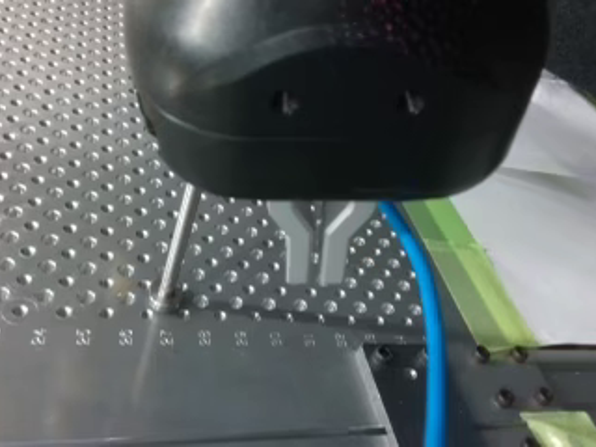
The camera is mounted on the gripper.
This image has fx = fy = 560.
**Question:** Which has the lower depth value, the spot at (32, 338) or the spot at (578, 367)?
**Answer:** the spot at (32, 338)

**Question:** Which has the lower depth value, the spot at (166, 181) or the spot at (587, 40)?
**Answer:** the spot at (166, 181)

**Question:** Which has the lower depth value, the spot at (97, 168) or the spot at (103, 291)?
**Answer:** the spot at (103, 291)

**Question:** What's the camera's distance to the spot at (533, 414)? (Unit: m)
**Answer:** around 0.329 m

